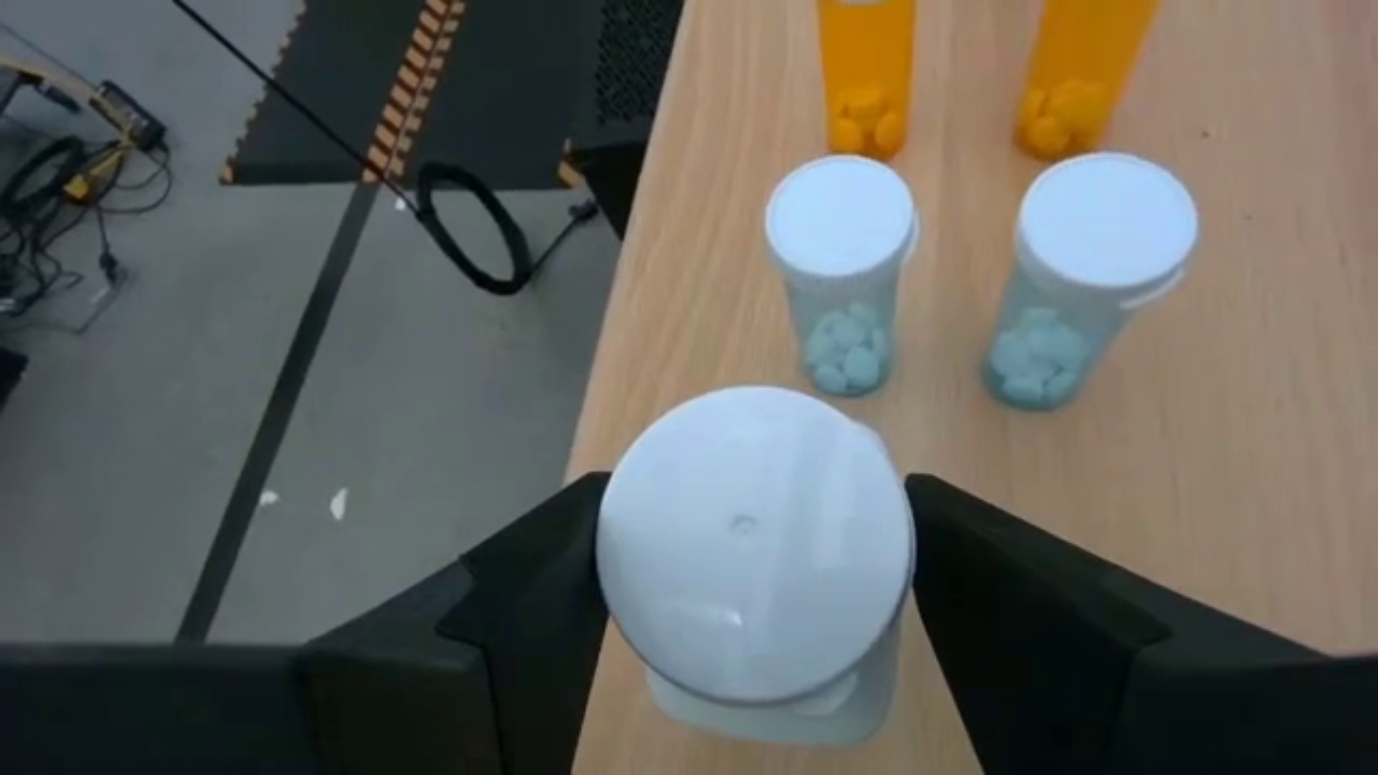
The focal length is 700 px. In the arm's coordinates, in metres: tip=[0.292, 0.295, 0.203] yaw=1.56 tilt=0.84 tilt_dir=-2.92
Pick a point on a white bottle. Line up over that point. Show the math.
White bottle: pixel (754, 547)
Spot straight below the gripper: (759, 516)
Offset right in the image ~ 0.003 m
Offset up in the image ~ -0.011 m
Image right, in the arm's axes = (cos(yaw), sin(yaw)) = (cos(1.56), sin(1.56)) = (0.011, 1.000)
Image up, in the arm's axes = (-sin(yaw), cos(yaw)) = (-1.000, 0.011)
Move = offset right * image right + offset up * image up = 0.003 * (0.011, 1.000) + (-0.011) * (-1.000, 0.011) = (0.011, 0.003) m
Target = tip + move = (0.292, 0.295) + (0.011, 0.003) = (0.303, 0.298) m
Length of the move = sqrt(0.011**2 + 0.003**2) = 0.011 m
Lined up before the move (within 0.02 m)? 0.011 < 0.02, so yes
